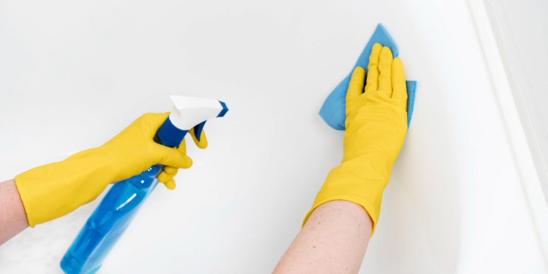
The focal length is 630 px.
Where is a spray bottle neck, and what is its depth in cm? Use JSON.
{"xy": [169, 134], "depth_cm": 88.2}
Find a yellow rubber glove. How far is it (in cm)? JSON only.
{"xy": [370, 134], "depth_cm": 89.7}
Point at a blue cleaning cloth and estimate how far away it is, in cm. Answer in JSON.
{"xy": [339, 92], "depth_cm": 102.6}
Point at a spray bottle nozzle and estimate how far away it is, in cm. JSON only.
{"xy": [188, 118], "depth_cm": 83.4}
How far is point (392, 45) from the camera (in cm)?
93.3
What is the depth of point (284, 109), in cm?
112.5
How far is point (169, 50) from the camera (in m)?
1.107
